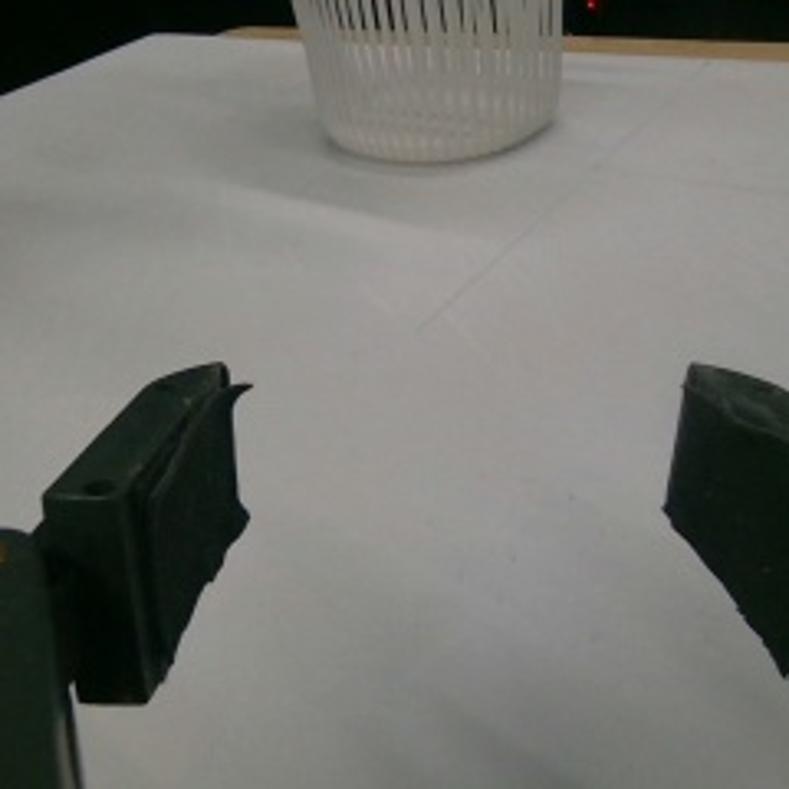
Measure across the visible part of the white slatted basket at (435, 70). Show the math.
Physical span ≈ 11.7 cm
Edges: (313, 80), (560, 80)
Span in the image = 560 − 313 = 247 px
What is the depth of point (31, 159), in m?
0.44
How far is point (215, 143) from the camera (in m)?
0.41
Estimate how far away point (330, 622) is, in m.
0.16
